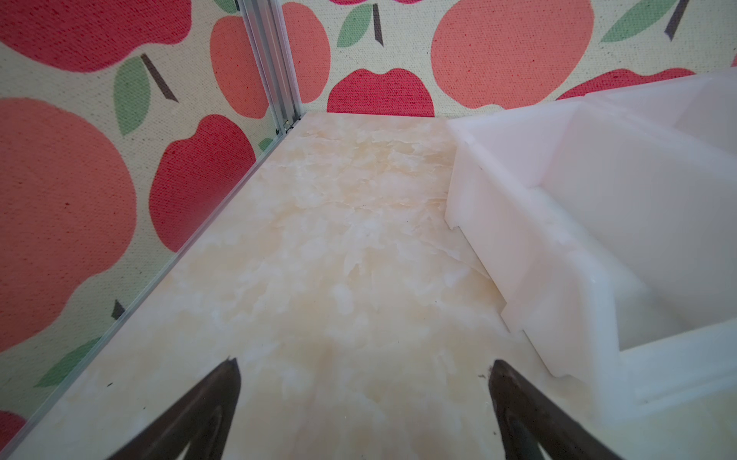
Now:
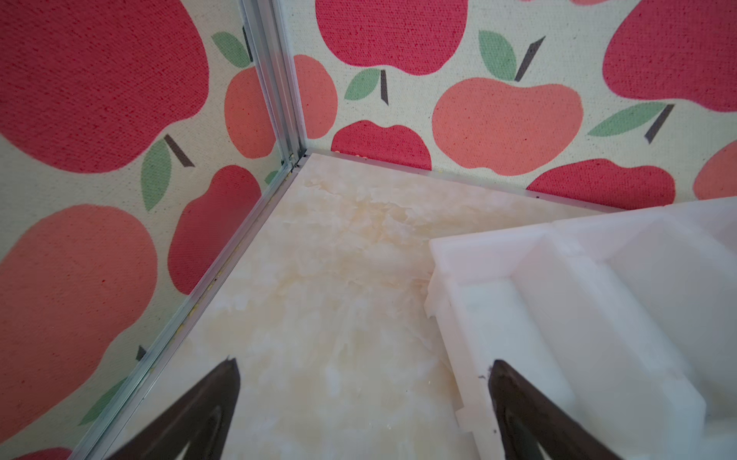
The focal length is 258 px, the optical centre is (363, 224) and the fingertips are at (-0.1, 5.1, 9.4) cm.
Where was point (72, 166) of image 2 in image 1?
[25, 49]
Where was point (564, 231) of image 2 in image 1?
[601, 101]
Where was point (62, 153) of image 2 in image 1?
[12, 29]
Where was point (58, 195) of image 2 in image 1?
[6, 78]
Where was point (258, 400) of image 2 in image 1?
[252, 327]
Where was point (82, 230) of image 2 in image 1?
[38, 131]
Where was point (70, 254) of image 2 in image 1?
[22, 156]
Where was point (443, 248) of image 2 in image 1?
[466, 124]
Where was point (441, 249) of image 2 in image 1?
[463, 125]
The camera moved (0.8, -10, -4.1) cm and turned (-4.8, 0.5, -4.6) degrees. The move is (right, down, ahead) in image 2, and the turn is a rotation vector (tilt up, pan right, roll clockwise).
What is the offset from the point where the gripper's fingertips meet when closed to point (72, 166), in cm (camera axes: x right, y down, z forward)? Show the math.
Match in image 1: (25, 49)
Lens distortion: small
With the camera's turn undone = (25, 49) rotated by (4.8, -0.5, 4.6) degrees = (12, -17)
Disparity in y = -17 − 166 = -183 px
Pixels from centre = -17 − 224 = -241 px
Depth = (focal length × move down − pixels from centre × move ahead) ÷ disparity = (258 × (-10) − (-241) × (-4.1)) ÷ (-183) = (-2580 − 988.1) ÷ (-183) = -3568.1 ÷ (-183) = 19.5 cm
Right of the camera ≈ -22.1 cm
Down from the camera ≈ -4.1 cm
Offset = (right, down, depth) − fingertips = (-22.1, -4.1, 19.5) − (-0.1, 5.1, 9.4) = (-22.0, -9.2, 10.1) cm
Would the fingertips close on that exact spot? no
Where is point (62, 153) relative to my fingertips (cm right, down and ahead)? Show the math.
Match in image 1: (12, 29)
Lens distortion: small
With the camera's turn undone = (12, 29) rotated by (4.8, -0.5, 4.6) degrees = (-3, -41)
Disparity in y = -41 − 153 = -194 px
Pixels from centre = -41 − 224 = -265 px
Depth = (focal length × move down − pixels from centre × move ahead) ÷ disparity = (258 × (-10) − (-265) × (-4.1)) ÷ (-194) = (-2580 − 1086.5) ÷ (-194) = -3666.5 ÷ (-194) = 18.9 cm
Right of the camera ≈ -22.2 cm
Down from the camera ≈ -4.9 cm
Offset = (right, down, depth) − fingertips = (-22.2, -4.9, 18.9) − (-0.1, 5.1, 9.4) = (-22.1, -10.0, 9.5) cm
Would the fingertips close on that exact spot? no
